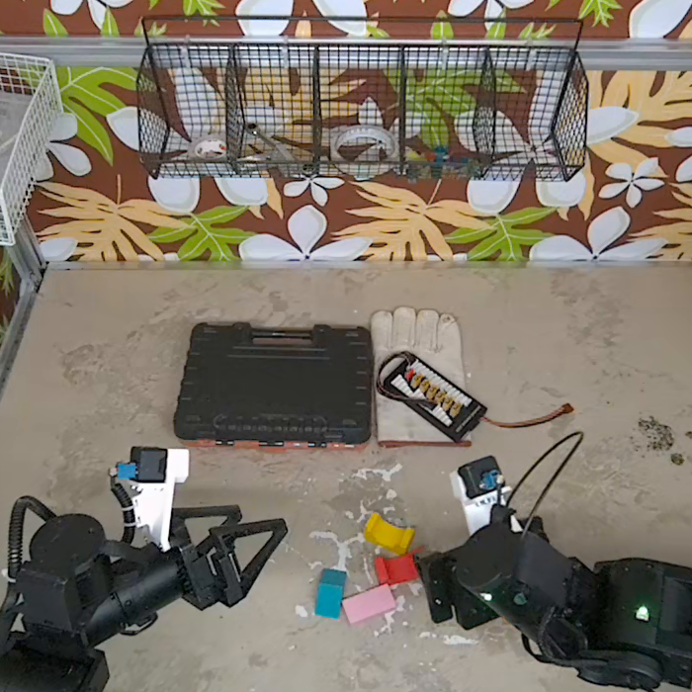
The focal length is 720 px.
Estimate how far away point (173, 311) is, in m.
1.17
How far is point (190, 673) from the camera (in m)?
0.83
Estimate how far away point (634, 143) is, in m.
1.08
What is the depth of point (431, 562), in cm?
65.8
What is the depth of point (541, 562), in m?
0.53
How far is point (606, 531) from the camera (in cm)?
93.8
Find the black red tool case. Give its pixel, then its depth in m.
(241, 387), 1.015 m
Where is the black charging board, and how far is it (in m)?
(445, 406), 1.020 m
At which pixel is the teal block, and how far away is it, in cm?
(328, 603), 86.9 cm
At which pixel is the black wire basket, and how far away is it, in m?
(324, 96), 0.981 m
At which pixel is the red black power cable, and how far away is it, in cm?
(563, 409), 104.6 cm
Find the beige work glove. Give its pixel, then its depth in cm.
(434, 338), 111.2 cm
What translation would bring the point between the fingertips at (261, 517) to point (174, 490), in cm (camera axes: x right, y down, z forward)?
-7.1, -4.0, -6.5
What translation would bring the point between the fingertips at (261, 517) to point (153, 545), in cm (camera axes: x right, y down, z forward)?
-9.0, 1.0, -6.3
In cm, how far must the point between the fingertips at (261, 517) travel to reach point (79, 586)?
20.1
